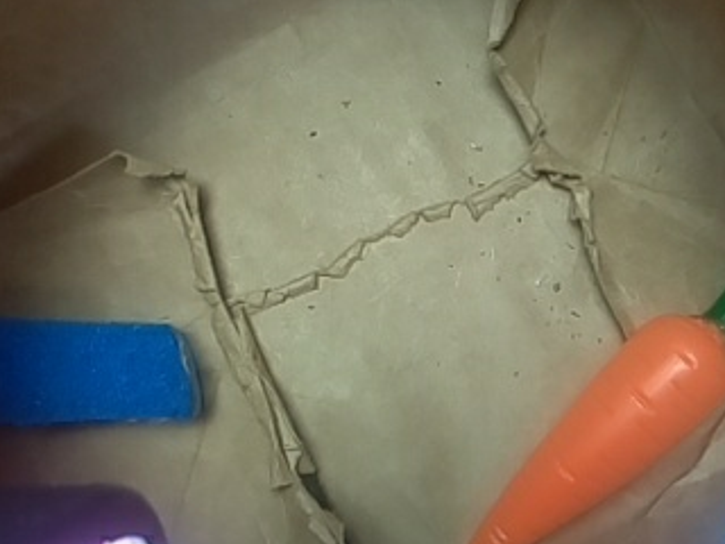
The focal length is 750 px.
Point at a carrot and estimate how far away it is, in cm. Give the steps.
Location: (610, 445)
Edges: (598, 375), (672, 449)
Apparent size = √((672 − 598)² + (449 − 375)²) = 105 px
Real size ≈ 2.8 cm
Depth = focal length × real size ÷ apparent size = 750 × 2.8 ÷ 105 = 20.0 cm
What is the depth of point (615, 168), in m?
0.233
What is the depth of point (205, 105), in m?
0.230
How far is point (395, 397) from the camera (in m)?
0.224
